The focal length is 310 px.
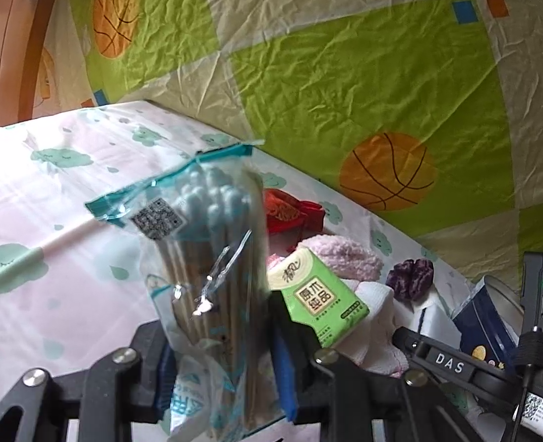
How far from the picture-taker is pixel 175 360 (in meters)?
0.083

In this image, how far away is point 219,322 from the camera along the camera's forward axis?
8.6 cm

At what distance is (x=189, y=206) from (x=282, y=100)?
15.51 inches

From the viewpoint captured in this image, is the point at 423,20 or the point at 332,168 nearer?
the point at 423,20

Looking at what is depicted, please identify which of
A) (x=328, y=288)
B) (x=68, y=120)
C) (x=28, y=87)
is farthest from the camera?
(x=28, y=87)

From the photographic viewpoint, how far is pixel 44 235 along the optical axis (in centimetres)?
16.9

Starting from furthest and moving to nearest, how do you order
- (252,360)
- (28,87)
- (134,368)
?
1. (28,87)
2. (252,360)
3. (134,368)

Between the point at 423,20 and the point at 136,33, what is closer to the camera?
the point at 423,20

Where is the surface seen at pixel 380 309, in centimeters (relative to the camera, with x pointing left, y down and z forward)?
(-8.5, 6.7, 21.7)

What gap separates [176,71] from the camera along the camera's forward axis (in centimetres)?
44.7

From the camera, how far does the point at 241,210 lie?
0.307 feet

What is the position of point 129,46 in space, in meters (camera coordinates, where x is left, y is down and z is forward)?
(0.243, -0.318, 0.436)

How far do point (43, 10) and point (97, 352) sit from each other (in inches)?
26.44

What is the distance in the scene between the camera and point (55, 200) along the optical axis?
7.94 inches

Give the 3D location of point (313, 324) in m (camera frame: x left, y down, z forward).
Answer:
(-0.027, 0.063, 0.180)

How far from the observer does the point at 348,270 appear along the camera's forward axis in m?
0.237

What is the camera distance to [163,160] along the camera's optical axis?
0.338m

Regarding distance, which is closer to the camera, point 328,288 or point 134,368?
point 134,368

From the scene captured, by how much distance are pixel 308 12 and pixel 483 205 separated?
41.5 cm

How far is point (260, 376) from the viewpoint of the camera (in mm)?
93

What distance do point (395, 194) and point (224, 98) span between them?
31.8cm

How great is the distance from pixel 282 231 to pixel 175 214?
0.237 metres

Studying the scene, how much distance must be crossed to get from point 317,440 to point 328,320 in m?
0.077
